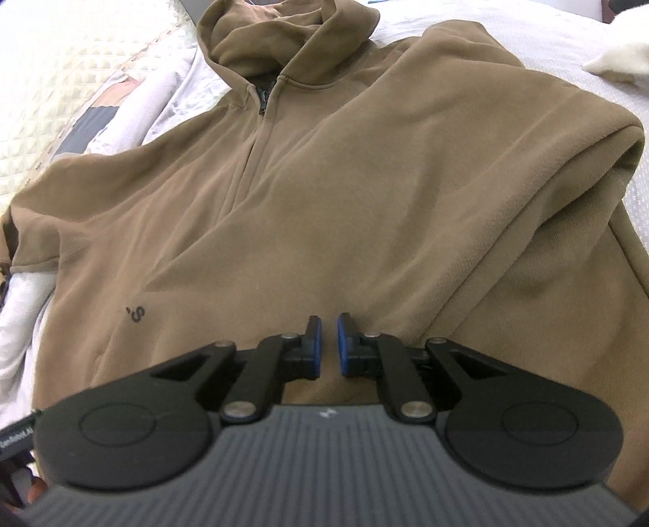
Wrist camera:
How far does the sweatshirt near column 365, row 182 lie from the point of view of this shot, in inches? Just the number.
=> 6.5
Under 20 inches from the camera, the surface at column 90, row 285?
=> Yes.
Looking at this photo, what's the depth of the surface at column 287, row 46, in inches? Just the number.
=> 12.9
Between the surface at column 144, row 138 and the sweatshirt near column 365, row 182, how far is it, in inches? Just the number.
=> 20.9
